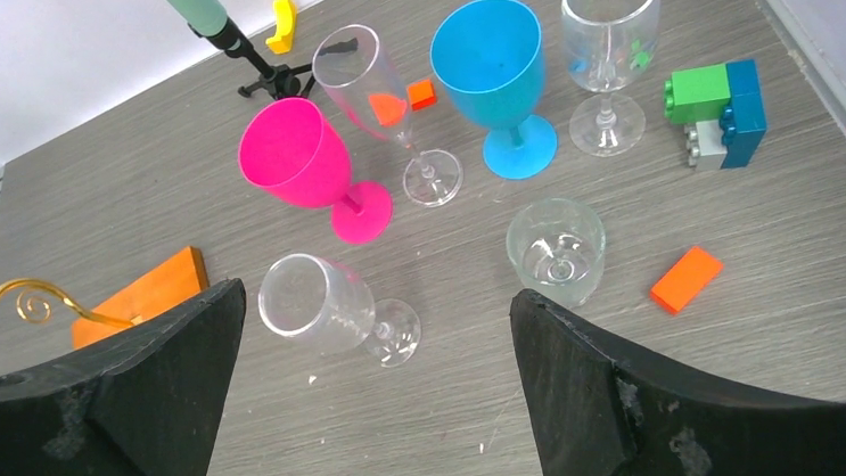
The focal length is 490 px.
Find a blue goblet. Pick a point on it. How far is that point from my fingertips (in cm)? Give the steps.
Where the fingertips would meet: pixel (374, 298), depth: about 14.9 cm
Blue goblet: pixel (486, 42), depth: about 40.8 cm
Forward = object depth - fingertip depth = 40.8 - 14.9 = 25.9 cm
Right of the fingertips: about 8.8 cm
Down from the fingertips: about -18.3 cm
Distance = sqrt(forward^2 + right^2 + down^2) = sqrt(25.9^2 + 8.8^2 + (-18.3)^2) = 32.9 cm
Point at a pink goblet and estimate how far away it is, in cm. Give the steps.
Pixel: (292, 156)
Edge pixels: (289, 203), (346, 146)
Size in pixels = sqrt((346 - 289)^2 + (203 - 146)^2) = 81 px
Actual size: about 6.9 cm
Distance from the camera = focal length * actual size / size in pixels = 490 * 6.9 / 81 = 41.7 cm
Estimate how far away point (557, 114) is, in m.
0.500
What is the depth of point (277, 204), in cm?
60.7
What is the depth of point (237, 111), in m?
0.688
